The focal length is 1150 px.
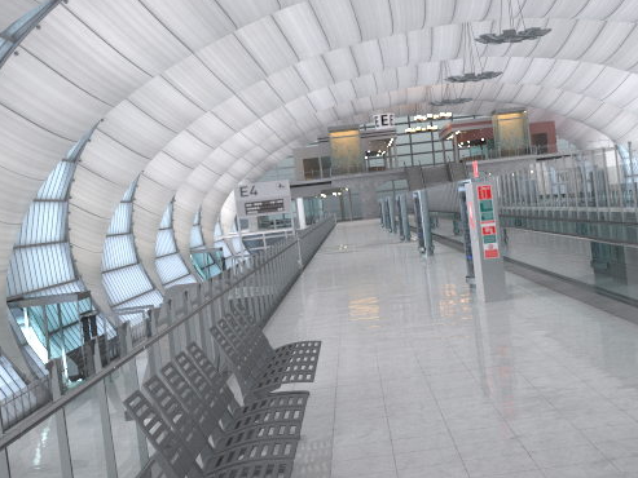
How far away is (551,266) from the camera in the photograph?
1822cm

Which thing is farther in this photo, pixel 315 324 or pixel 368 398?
pixel 315 324

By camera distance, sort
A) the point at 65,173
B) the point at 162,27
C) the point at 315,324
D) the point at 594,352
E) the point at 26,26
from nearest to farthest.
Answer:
1. the point at 594,352
2. the point at 315,324
3. the point at 26,26
4. the point at 162,27
5. the point at 65,173

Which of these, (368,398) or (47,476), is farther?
(368,398)

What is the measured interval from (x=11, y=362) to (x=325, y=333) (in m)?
35.9

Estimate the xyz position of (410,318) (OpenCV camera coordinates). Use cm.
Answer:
(129, 112, 1611)

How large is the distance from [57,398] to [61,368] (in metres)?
0.25

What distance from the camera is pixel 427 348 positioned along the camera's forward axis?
12744 mm

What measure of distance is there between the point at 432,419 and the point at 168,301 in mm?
2542

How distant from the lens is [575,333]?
40.6ft

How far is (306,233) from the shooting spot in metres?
38.9

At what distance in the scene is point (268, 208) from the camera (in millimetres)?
32771

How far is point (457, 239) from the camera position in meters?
34.5

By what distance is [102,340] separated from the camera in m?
7.25

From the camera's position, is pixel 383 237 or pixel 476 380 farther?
pixel 383 237

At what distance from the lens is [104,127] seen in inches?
2478

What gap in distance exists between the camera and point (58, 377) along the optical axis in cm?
603

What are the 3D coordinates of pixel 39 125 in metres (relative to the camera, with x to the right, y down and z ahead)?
(-10.88, -4.47, 46.50)

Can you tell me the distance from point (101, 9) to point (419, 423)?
3732cm

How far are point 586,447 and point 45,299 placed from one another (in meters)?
47.6

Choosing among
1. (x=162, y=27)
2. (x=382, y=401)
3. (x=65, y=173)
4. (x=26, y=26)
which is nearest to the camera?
(x=382, y=401)

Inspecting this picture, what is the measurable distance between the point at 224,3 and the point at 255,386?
128ft

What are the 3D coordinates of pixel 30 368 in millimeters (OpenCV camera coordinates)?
(-12091, 5473, 50504)
